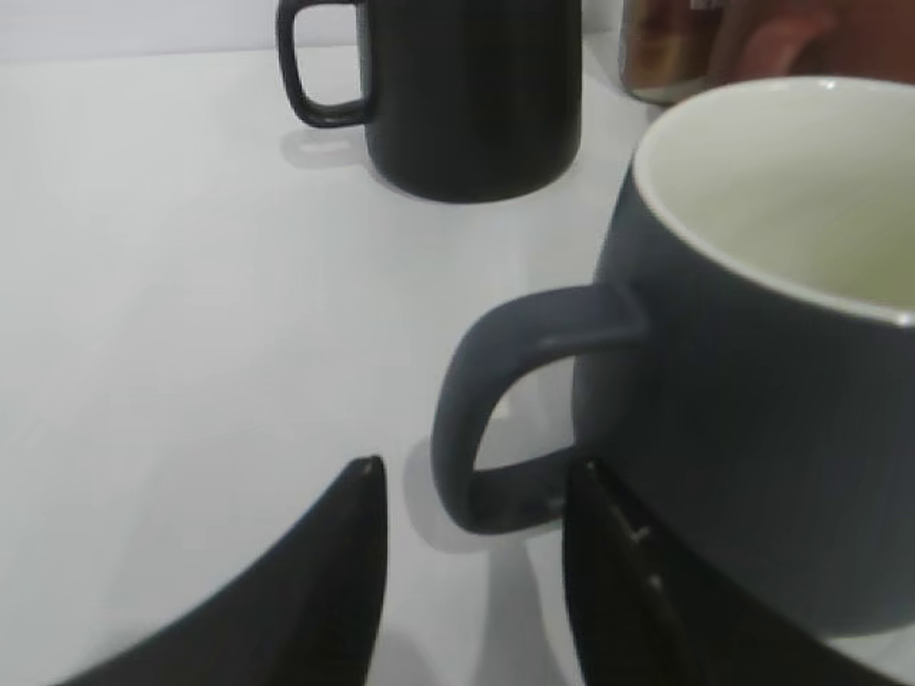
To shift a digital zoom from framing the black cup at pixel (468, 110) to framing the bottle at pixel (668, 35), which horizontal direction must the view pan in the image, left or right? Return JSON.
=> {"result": "right"}
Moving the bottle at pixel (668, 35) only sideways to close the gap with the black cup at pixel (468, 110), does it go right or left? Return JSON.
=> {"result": "left"}
